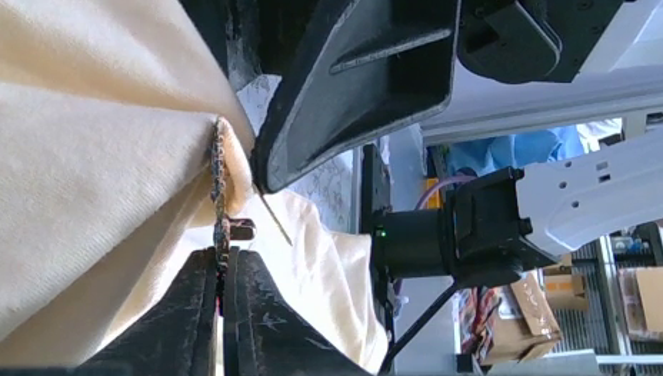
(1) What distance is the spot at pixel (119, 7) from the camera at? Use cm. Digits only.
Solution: 15
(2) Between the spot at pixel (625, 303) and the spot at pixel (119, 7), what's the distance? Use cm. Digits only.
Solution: 418
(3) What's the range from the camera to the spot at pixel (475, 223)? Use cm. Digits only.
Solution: 53
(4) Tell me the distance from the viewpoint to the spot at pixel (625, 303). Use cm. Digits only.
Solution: 388
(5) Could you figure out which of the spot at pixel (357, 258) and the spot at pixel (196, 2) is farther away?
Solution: spot at pixel (357, 258)
